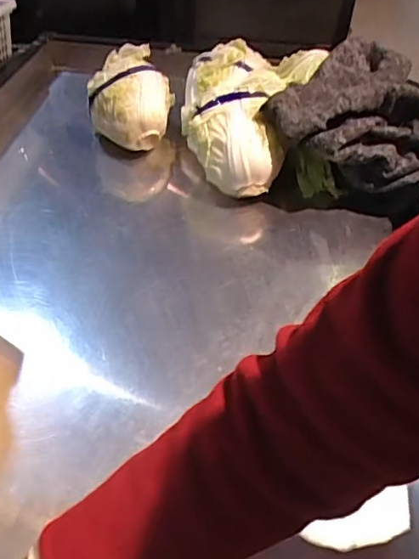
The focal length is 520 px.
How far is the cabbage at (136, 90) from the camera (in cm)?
95.0
